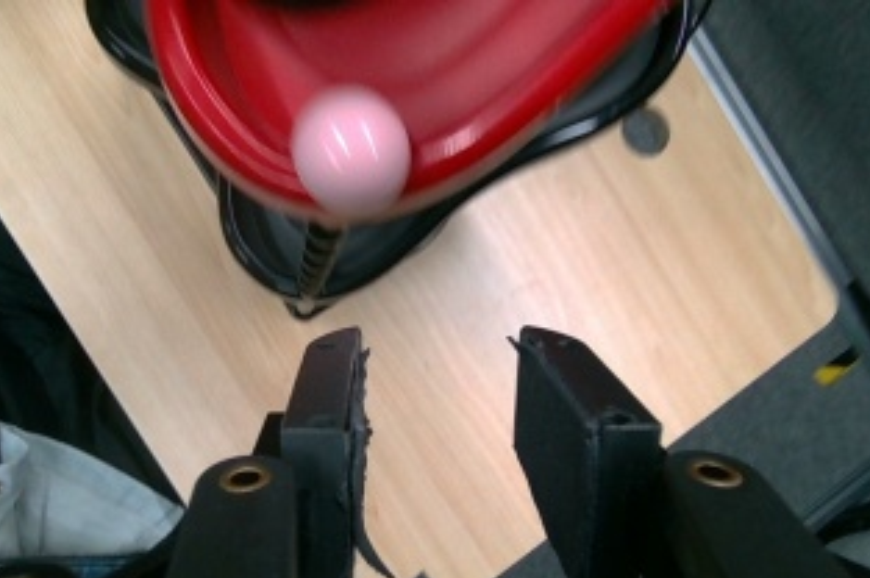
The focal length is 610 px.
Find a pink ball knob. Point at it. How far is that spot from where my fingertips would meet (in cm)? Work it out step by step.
Where the fingertips would meet: at (438, 368), depth ≈ 11.2 cm
Pink ball knob: at (351, 148), depth ≈ 15.4 cm
Forward = object depth − fingertip depth = 15.4 − 11.2 = 4.2 cm
Right of the fingertips ≈ -1.9 cm
Down from the fingertips ≈ -5.4 cm
Distance = √(forward² + right² + down²) = √(4.2² + (-1.9)² + (-5.4)²) = 7.1 cm
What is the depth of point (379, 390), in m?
0.500
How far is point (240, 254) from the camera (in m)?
0.390
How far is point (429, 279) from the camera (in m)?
0.514
